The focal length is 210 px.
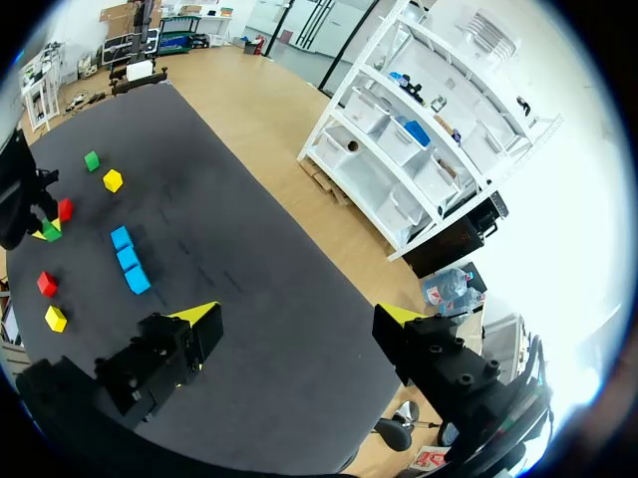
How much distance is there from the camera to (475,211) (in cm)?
119.4

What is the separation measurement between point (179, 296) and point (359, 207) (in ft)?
4.745

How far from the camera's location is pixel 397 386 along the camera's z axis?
1.133 feet

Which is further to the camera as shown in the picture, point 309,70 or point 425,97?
point 309,70

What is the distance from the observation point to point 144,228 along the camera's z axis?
0.296 meters

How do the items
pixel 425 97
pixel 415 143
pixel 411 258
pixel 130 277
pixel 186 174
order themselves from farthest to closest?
pixel 411 258
pixel 425 97
pixel 415 143
pixel 186 174
pixel 130 277

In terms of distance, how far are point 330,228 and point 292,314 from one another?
1.155 meters

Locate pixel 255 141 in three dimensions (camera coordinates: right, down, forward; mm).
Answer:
(-416, -751, 1605)

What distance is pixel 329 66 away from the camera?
98.87 inches

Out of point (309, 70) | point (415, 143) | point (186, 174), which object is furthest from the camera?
point (309, 70)

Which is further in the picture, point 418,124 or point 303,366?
point 418,124

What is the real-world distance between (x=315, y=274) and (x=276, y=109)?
2160 mm

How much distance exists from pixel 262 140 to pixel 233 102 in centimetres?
71.8

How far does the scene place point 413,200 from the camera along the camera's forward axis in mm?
1414

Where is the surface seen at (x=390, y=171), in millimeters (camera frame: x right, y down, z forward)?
(777, -559, 1782)

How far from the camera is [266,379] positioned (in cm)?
27.1

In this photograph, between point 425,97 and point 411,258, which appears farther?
point 411,258

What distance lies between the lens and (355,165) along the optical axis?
171.2 cm

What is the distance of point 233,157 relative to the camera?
462 millimetres

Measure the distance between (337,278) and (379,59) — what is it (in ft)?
5.444

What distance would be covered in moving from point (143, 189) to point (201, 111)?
5.747ft

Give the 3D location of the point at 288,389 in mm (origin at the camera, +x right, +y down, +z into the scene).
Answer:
(-28, 259, 274)

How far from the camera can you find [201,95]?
169.1cm
